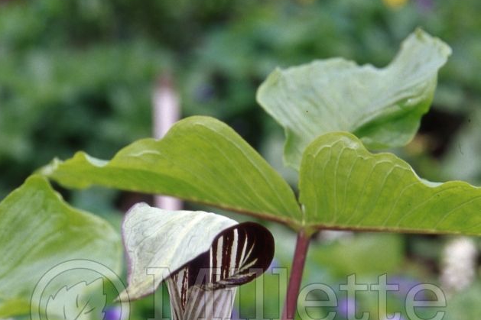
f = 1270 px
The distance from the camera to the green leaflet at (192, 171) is 58 centimeters.
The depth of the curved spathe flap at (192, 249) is 46 centimeters.
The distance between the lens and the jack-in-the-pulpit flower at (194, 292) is 51 centimeters.
